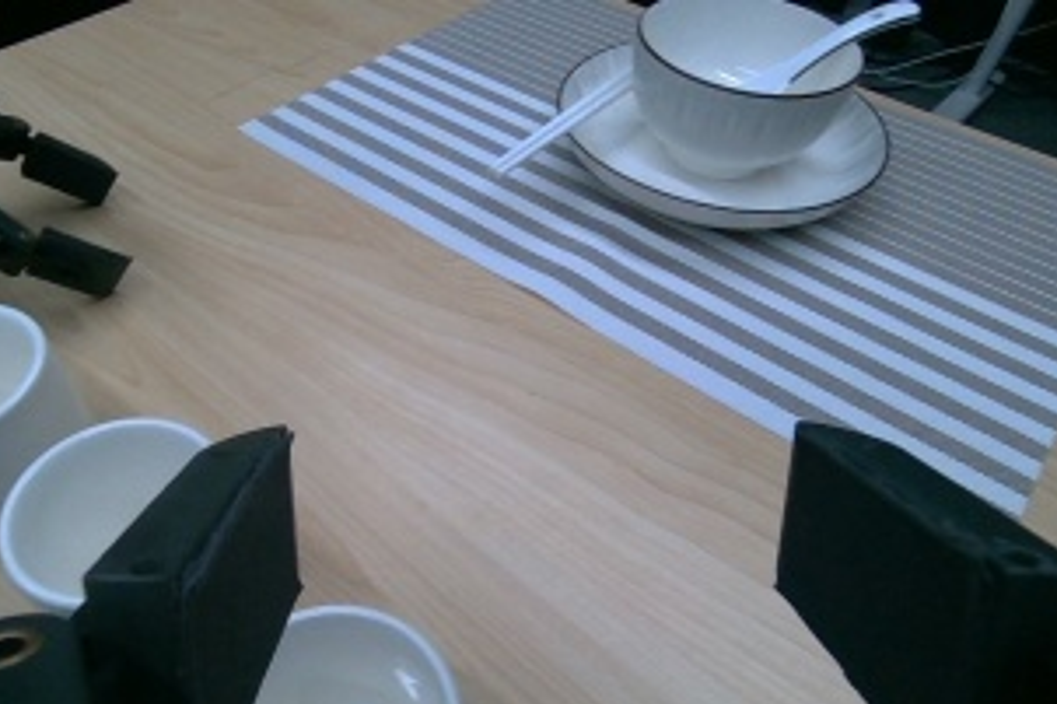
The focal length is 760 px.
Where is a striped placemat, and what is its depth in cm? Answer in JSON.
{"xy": [901, 320], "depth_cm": 37.1}
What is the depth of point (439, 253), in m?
0.391
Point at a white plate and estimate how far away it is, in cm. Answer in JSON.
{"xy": [684, 201], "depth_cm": 37.8}
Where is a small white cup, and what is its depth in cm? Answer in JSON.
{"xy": [92, 481], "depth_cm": 23.6}
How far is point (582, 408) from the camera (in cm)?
33.1
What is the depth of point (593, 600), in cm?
27.5
